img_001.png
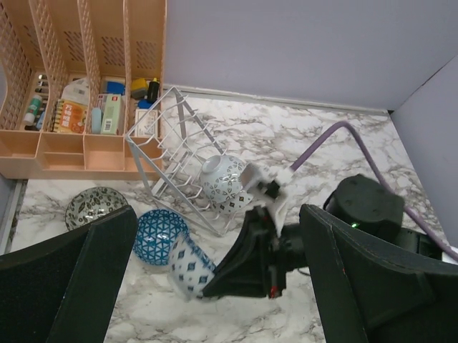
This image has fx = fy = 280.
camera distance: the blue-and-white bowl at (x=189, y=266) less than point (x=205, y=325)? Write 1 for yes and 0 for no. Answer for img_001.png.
1

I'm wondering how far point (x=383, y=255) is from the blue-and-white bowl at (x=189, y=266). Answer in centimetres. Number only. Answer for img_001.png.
31

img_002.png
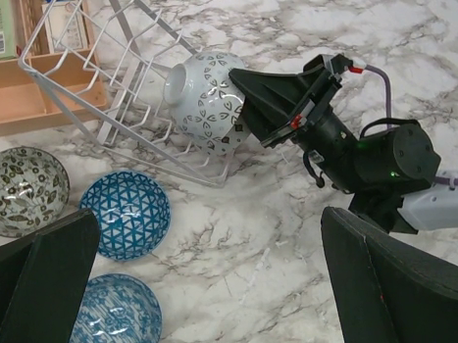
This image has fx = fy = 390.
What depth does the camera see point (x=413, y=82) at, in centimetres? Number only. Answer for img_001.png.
95

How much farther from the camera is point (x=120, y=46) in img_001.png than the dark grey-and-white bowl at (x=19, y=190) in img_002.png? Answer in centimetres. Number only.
17

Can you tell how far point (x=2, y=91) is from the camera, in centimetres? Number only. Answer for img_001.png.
58

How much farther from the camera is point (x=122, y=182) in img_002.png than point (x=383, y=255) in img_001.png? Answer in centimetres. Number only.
44

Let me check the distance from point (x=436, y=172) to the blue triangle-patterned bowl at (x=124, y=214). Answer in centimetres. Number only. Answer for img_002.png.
39

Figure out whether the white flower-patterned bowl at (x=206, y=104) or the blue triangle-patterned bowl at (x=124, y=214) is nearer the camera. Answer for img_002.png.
white flower-patterned bowl

